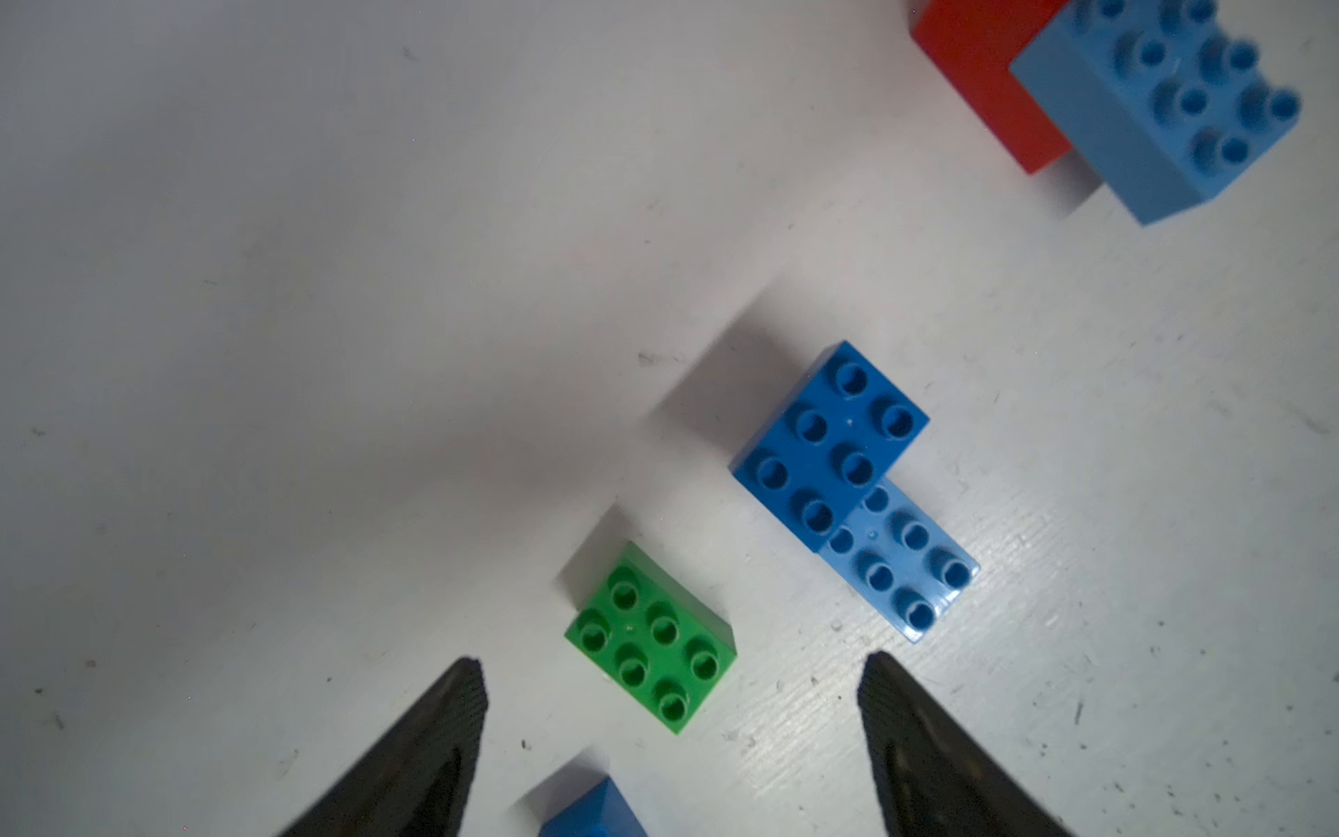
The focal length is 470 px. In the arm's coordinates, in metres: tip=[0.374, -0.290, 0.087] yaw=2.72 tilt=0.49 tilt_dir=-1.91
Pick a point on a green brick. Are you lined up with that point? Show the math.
Green brick: pixel (651, 637)
Going straight down, the gripper lands at: (676, 562)
Gap right in the image: about -0.007 m
Gap up in the image: about -0.016 m
Image right, in the arm's axes = (cos(yaw), sin(yaw)) = (cos(2.72), sin(2.72)) = (-0.912, 0.409)
Image up, in the arm's axes = (-sin(yaw), cos(yaw)) = (-0.409, -0.912)
Move = gap right * image right + gap up * image up = -0.007 * (-0.912, 0.409) + (-0.016) * (-0.409, -0.912) = (0.013, 0.012) m
Target = tip + move = (0.374, -0.290) + (0.013, 0.012) = (0.387, -0.278) m
Distance to move = sqrt(0.013^2 + 0.012^2) = 0.018 m
Lined up (within 0.02 m)? 0.018 < 0.02, so yes
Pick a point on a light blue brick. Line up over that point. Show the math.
Light blue brick: pixel (905, 566)
Going straight down, the gripper lands at: (676, 562)
Gap right in the image: about 0.074 m
Gap up in the image: about 0.005 m
Image right, in the arm's axes = (cos(yaw), sin(yaw)) = (cos(2.72), sin(2.72)) = (-0.912, 0.409)
Image up, in the arm's axes = (-sin(yaw), cos(yaw)) = (-0.409, -0.912)
Move = gap right * image right + gap up * image up = 0.074 * (-0.912, 0.409) + 0.005 * (-0.409, -0.912) = (-0.070, 0.026) m
Target = tip + move = (0.374, -0.290) + (-0.070, 0.026) = (0.304, -0.264) m
Distance to move = sqrt((-0.070)^2 + 0.026^2) = 0.075 m
Lined up to begin with (within 0.02 m)? 0.075 >= 0.02, so no
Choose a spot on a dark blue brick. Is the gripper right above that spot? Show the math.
Dark blue brick: pixel (830, 441)
Going straight down, the gripper lands at: (676, 562)
Gap right in the image: about 0.045 m
Gap up in the image: about 0.042 m
Image right, in the arm's axes = (cos(yaw), sin(yaw)) = (cos(2.72), sin(2.72)) = (-0.912, 0.409)
Image up, in the arm's axes = (-sin(yaw), cos(yaw)) = (-0.409, -0.912)
Move = gap right * image right + gap up * image up = 0.045 * (-0.912, 0.409) + 0.042 * (-0.409, -0.912) = (-0.058, -0.020) m
Target = tip + move = (0.374, -0.290) + (-0.058, -0.020) = (0.316, -0.310) m
Distance to move = sqrt((-0.058)^2 + (-0.020)^2) = 0.061 m
Lined up (within 0.02 m)? 0.061 >= 0.02, so no
